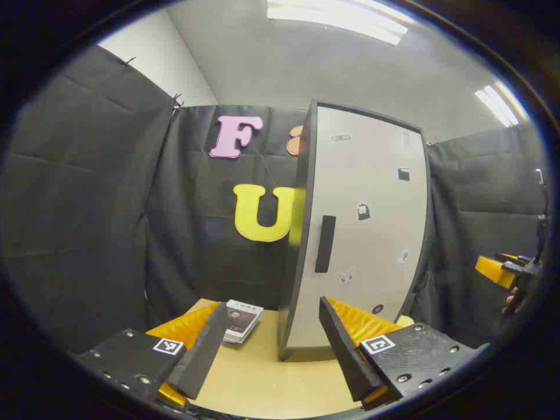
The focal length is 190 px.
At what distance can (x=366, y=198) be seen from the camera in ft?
1.449

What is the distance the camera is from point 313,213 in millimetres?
436

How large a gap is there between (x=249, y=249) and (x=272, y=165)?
21.35 inches

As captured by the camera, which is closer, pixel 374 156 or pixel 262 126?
pixel 374 156

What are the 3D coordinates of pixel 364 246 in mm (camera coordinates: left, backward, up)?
(-217, -436, -105)

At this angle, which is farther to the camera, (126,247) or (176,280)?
(176,280)

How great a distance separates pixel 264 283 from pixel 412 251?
75.1cm

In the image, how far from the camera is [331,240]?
40.5cm

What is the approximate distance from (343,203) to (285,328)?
0.424m

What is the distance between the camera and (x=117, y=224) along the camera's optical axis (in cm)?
65.8

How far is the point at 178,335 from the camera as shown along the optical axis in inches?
2.97

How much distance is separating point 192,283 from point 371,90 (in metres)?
2.972

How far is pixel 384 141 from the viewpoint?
0.452 meters

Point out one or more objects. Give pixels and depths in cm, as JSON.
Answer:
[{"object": "small booklet", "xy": [241, 319], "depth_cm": 61.7}, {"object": "dark handle", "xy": [325, 244], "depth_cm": 40.6}]

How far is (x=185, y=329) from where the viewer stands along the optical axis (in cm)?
8.4

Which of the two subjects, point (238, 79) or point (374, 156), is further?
point (238, 79)

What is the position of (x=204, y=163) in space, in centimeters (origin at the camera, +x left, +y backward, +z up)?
(43.7, -98.9, 31.3)

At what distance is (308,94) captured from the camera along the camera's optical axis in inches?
85.86
